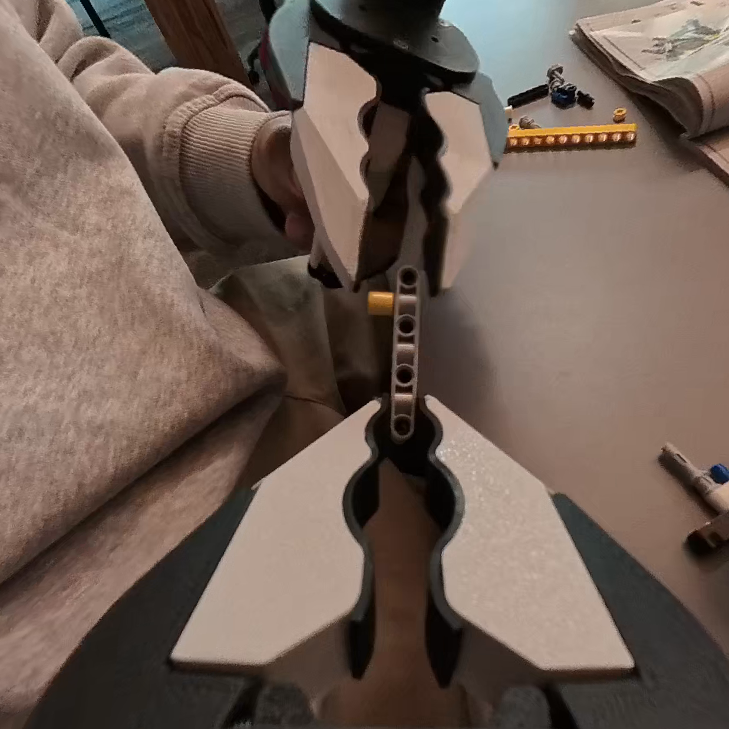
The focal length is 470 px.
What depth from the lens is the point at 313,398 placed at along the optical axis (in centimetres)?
25.8

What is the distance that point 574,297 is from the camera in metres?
0.246

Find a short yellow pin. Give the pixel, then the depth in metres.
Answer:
(378, 302), 0.148 metres

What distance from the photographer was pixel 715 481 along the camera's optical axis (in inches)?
6.47

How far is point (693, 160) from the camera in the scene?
28.7 cm

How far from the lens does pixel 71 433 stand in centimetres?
18.2

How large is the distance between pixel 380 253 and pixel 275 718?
213mm

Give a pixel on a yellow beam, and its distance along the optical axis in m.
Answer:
(571,138), 0.324 m

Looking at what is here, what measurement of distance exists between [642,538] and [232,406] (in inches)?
7.10

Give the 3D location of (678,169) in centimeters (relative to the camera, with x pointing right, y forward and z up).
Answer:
(18.5, 28.5, 11.0)

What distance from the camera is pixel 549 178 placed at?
31.2cm

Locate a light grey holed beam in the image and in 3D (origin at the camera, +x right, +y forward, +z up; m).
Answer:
[404,347], at (0.012, 0.139, 0.003)

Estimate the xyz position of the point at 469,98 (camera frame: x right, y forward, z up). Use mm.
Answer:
(44, 211, 104)

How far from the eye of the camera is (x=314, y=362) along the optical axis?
0.280 metres

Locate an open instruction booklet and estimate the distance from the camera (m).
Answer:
(728, 41), 0.309 m

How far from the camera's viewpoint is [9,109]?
23.1 centimetres

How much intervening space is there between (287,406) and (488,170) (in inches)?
5.81
